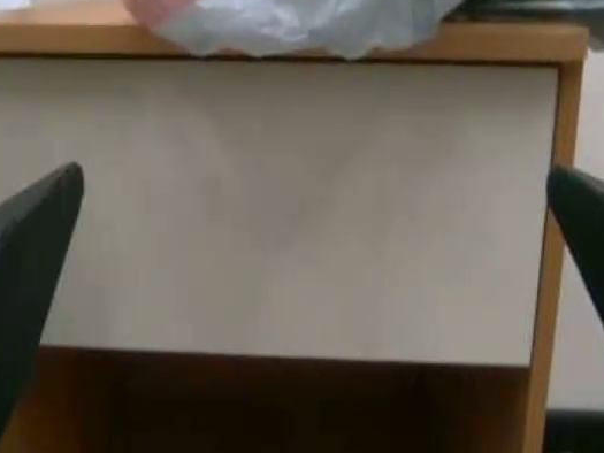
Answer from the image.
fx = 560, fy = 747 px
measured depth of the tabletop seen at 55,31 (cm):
30.2
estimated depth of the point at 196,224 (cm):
34.5
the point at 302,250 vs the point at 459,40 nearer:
point at 459,40
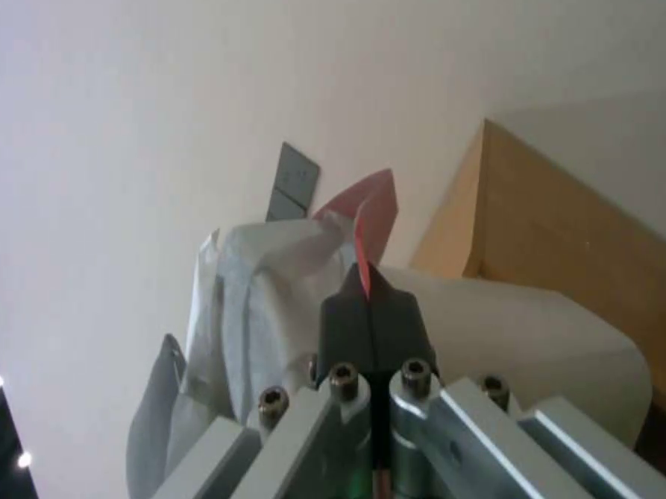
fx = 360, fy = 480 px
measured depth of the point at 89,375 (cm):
156.9
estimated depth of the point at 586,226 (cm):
48.4
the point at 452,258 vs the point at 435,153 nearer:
point at 452,258
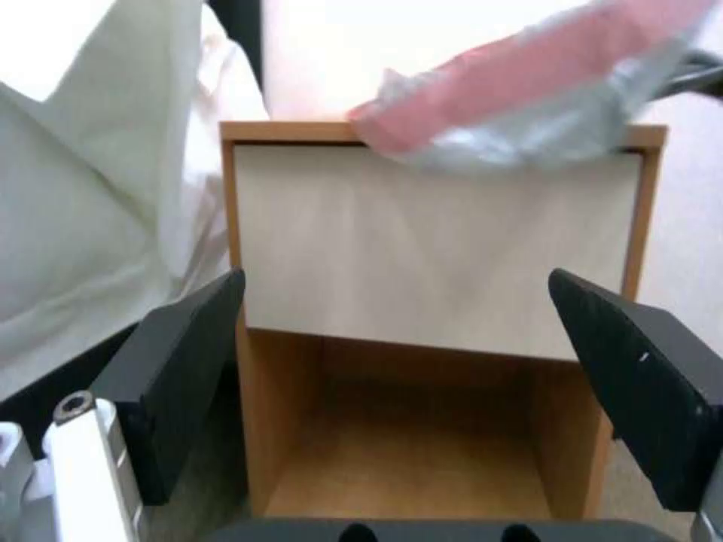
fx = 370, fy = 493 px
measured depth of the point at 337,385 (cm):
71.0
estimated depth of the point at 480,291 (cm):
34.2
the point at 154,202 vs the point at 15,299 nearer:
point at 15,299
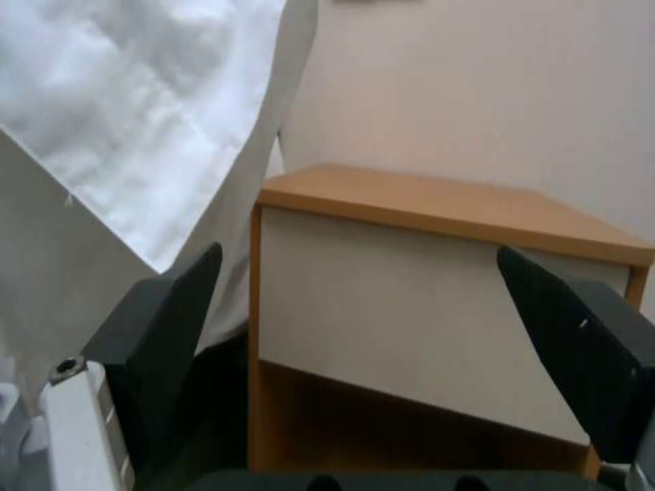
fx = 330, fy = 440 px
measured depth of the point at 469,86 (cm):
59.1
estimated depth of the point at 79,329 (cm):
18.3
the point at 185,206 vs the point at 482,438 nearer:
point at 185,206
